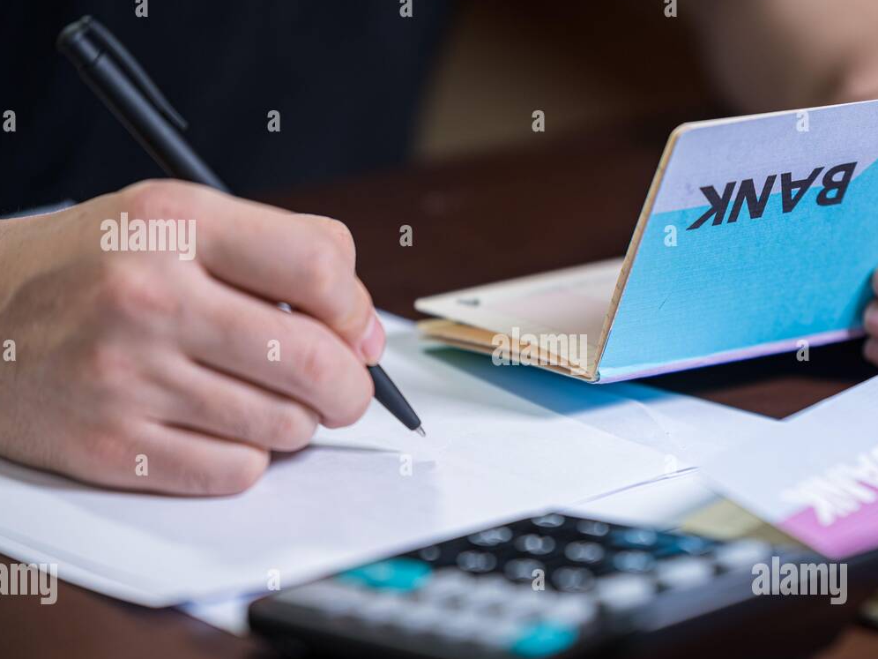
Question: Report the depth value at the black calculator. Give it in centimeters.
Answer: Maybe 33.4 centimeters.

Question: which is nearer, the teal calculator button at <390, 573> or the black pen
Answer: I'd say the teal calculator button.

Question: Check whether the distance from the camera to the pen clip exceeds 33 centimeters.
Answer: Yep.

